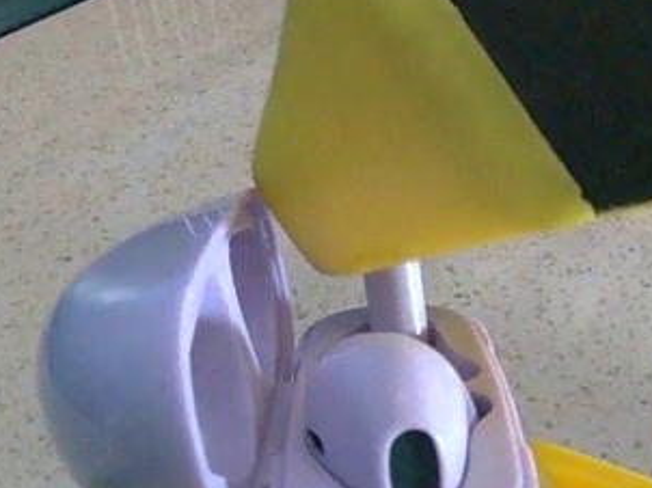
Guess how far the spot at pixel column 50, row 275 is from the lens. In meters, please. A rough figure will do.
0.39 m.
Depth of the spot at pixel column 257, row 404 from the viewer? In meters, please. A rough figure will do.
0.07 m.
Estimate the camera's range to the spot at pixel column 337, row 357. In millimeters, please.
64 mm.
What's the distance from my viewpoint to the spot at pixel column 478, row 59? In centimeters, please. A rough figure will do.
6 cm.
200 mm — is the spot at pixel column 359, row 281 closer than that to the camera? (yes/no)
No.
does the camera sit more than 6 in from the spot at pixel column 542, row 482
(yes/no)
No.
